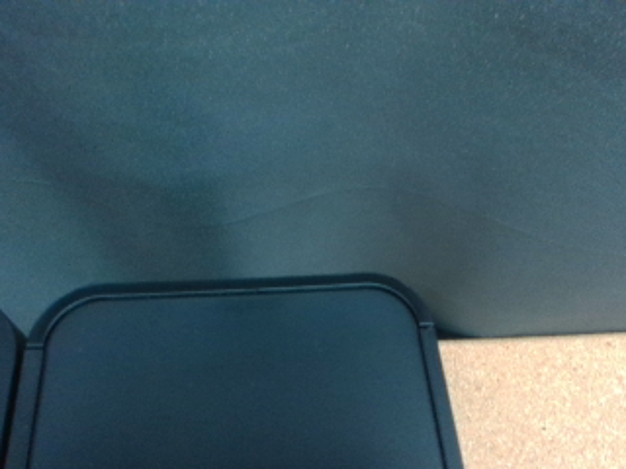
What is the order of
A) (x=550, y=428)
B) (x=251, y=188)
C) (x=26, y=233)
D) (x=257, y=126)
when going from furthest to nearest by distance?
(x=550, y=428) > (x=26, y=233) > (x=251, y=188) > (x=257, y=126)

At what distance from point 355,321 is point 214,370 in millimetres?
44

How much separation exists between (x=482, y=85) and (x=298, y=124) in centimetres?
8.3

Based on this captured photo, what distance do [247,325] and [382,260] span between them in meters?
0.246

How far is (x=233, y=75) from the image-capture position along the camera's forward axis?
0.239 metres

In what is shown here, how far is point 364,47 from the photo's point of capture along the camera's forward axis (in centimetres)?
24.5

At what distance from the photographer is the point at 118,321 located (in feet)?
0.578

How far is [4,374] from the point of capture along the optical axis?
0.166 m

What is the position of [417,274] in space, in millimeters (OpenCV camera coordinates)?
(69, 29, 432)

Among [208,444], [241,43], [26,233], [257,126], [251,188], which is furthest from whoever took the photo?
[26,233]

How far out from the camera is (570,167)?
28.9cm

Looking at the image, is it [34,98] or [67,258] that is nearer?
[34,98]

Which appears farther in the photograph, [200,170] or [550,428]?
[550,428]

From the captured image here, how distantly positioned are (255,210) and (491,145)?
0.129 metres

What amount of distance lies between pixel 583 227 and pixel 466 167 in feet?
0.256

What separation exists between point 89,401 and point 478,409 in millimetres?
383

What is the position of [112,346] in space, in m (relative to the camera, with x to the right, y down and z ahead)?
(-0.060, 0.032, 0.172)

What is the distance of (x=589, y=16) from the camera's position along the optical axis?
0.716 ft

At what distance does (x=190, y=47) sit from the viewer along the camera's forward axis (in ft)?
0.728

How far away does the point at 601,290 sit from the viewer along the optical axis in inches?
16.22

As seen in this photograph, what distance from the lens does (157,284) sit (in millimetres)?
183

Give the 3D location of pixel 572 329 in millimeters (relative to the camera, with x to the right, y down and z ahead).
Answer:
(209, 80, 507)

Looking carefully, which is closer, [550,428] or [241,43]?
[241,43]
